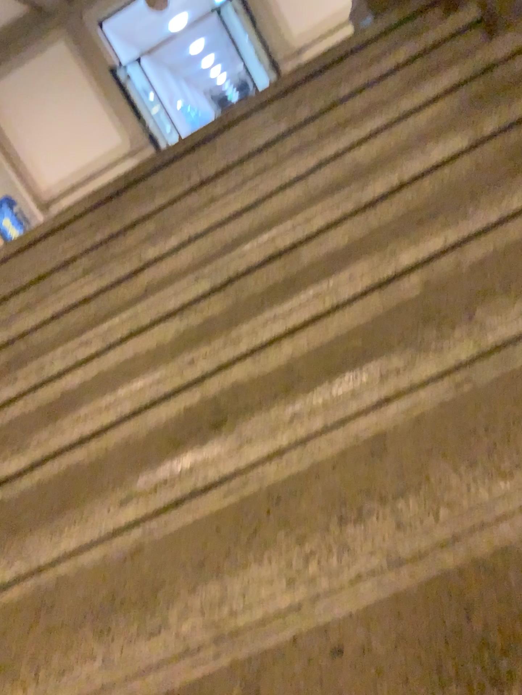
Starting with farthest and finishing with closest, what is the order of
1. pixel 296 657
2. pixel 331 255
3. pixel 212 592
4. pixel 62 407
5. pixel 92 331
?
pixel 92 331
pixel 62 407
pixel 331 255
pixel 212 592
pixel 296 657

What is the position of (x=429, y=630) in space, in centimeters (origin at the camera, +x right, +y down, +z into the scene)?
(30, 52, 103)

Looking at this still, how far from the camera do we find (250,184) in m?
2.23

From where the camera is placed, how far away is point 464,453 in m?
1.16

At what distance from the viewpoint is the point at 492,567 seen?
42.4 inches

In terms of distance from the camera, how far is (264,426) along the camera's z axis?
4.71ft

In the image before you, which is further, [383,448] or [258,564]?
[383,448]

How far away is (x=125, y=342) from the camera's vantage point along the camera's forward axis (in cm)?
205

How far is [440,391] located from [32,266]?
6.60ft

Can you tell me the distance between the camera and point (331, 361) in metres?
1.53

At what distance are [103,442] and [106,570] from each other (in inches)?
17.8

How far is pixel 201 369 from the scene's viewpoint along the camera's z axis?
1.75 meters

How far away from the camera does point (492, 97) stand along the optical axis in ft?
6.20

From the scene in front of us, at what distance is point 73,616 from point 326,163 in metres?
1.62

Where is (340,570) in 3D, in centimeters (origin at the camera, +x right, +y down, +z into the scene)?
(16, 46, 115)

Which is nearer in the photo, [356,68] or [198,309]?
[198,309]

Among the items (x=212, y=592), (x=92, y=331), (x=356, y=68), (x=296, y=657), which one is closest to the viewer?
(x=296, y=657)

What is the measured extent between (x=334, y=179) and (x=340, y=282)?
47cm

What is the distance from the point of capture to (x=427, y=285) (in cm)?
157

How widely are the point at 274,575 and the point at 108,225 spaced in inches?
75.6

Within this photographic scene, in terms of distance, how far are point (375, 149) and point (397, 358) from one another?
39.0 inches

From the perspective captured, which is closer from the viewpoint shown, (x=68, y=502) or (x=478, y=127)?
(x=68, y=502)

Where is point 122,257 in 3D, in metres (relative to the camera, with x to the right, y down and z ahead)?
(-0.56, -0.34, 2.38)
